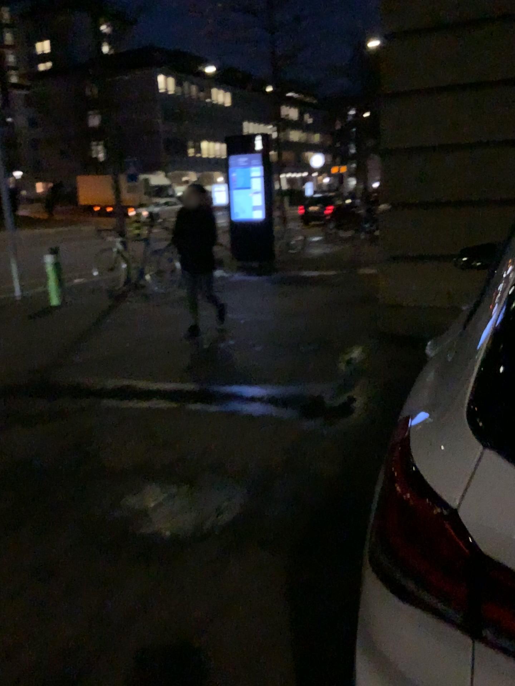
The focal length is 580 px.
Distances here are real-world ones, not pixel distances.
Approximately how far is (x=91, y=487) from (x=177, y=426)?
87 cm

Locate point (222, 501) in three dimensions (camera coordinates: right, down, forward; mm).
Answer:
(-164, 807, 2799)

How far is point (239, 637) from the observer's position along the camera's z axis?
6.33ft

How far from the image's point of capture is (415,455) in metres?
0.92

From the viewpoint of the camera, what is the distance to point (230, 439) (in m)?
3.51

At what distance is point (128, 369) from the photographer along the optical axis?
15.9ft

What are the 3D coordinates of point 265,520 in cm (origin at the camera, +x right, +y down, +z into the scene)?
(4, 84, 263)

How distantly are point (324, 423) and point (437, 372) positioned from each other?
8.72 ft

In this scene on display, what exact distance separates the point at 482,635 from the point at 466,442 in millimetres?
263

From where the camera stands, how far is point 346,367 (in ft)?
15.7

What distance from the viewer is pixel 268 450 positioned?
3.36 m

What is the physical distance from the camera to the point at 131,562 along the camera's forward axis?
7.68 ft

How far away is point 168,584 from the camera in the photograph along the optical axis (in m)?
2.21

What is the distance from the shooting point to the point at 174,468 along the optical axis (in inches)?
123

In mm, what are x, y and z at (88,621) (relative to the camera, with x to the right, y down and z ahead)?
(-590, 1008, 2023)
